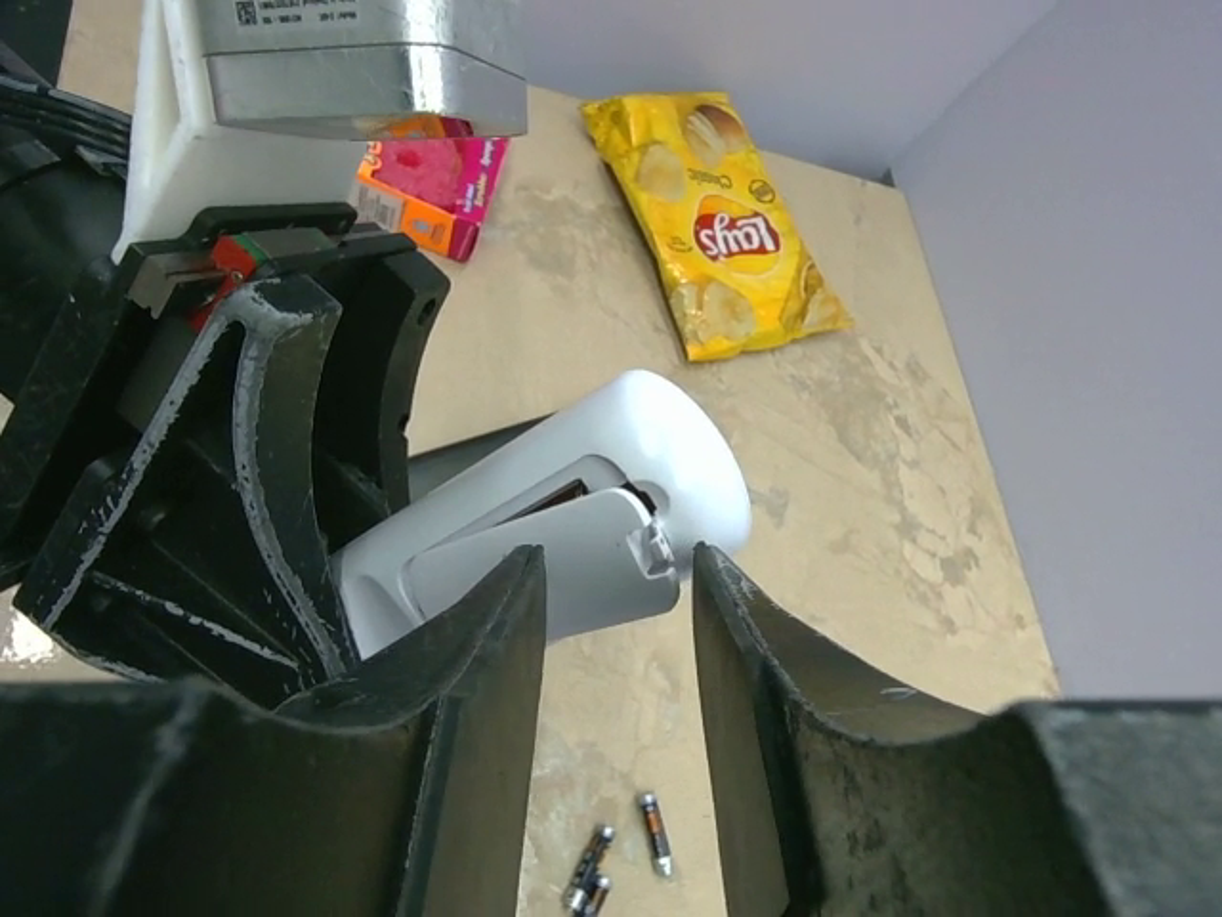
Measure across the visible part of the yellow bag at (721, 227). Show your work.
Actual size ≈ 22.4 cm
Edge pixels: (663, 96), (773, 346)
Apparent size = √((773 − 663)² + (346 − 96)²) = 273 px
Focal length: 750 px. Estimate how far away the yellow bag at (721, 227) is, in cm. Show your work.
Depth = focal length × actual size ÷ apparent size = 750 × 22.4 ÷ 273 = 61.5 cm
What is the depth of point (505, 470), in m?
0.16
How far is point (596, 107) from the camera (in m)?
0.58
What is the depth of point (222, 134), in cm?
12.0
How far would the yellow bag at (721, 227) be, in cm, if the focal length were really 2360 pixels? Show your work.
Depth = focal length × actual size ÷ apparent size = 2360 × 22.4 ÷ 273 = 193.6 cm
